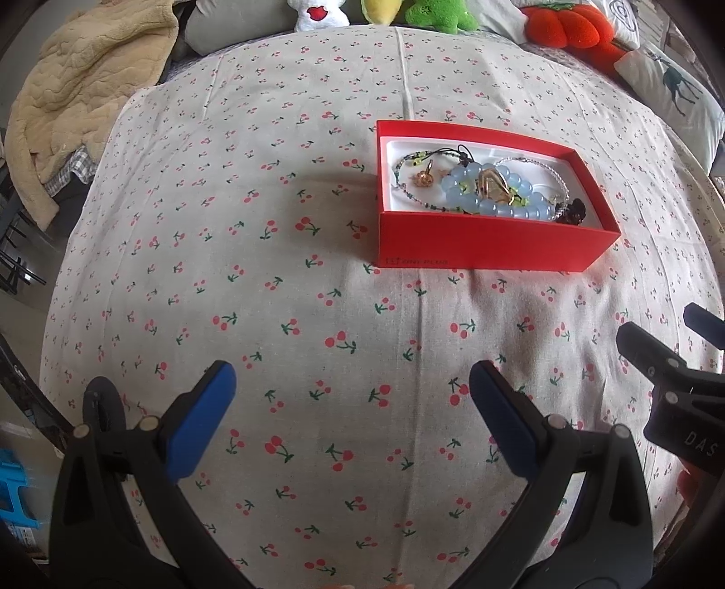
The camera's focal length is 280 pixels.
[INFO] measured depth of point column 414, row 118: 0.245 m.
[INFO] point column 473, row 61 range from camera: 0.274 m.
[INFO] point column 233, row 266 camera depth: 0.192 m.
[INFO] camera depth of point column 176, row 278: 0.194 m.
